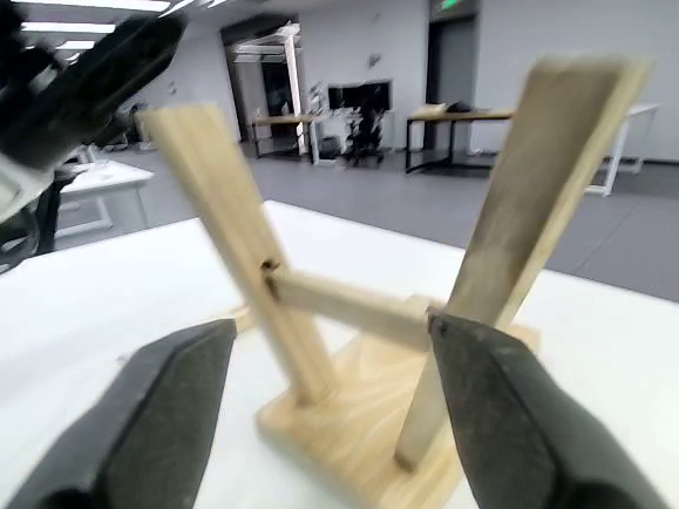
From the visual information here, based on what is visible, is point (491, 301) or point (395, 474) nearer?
point (491, 301)

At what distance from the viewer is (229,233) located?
0.20m

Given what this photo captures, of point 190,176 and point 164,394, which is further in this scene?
point 190,176

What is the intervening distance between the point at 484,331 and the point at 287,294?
0.482ft

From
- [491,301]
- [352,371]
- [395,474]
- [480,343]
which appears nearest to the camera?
[480,343]

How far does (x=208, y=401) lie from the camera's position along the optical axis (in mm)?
80

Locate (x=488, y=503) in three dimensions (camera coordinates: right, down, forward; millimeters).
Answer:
(29, 48, 64)

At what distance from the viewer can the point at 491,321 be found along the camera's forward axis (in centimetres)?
13.7

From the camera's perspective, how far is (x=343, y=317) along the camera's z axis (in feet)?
0.62

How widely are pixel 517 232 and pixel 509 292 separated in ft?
0.07

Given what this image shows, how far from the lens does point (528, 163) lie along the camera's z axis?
0.378 feet

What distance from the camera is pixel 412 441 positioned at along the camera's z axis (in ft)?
0.69

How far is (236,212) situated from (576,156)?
15.7 centimetres

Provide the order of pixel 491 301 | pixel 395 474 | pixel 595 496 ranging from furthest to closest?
pixel 395 474
pixel 491 301
pixel 595 496

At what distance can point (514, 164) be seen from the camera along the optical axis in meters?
0.12

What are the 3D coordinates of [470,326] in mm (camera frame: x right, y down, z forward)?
(32, 17, 84)

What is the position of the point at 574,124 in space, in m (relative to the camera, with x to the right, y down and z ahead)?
(0.068, -0.037, 0.105)

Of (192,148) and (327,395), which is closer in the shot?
(192,148)

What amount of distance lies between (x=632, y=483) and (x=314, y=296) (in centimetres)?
16.2

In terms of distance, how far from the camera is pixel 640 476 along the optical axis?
0.05 m

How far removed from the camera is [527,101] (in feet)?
0.36
